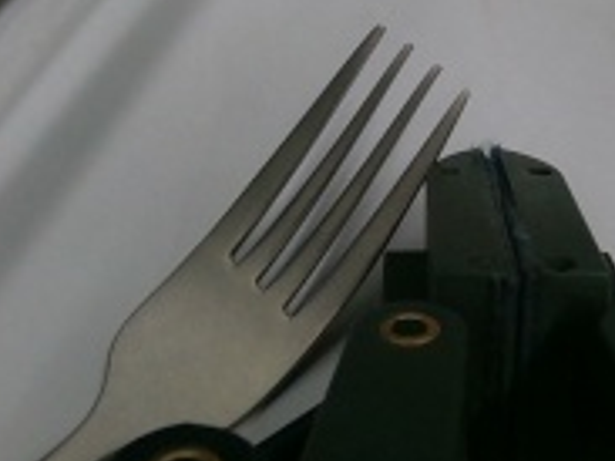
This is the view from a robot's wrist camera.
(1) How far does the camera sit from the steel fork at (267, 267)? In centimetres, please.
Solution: 11.5 centimetres.
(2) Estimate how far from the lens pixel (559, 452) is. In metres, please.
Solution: 0.075 metres.
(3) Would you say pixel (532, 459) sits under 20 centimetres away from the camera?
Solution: Yes.
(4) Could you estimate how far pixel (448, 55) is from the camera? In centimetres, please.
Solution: 12.9 centimetres.
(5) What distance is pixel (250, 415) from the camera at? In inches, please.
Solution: 4.2 inches.
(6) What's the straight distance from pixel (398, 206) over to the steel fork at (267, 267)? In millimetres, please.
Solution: 22 millimetres.
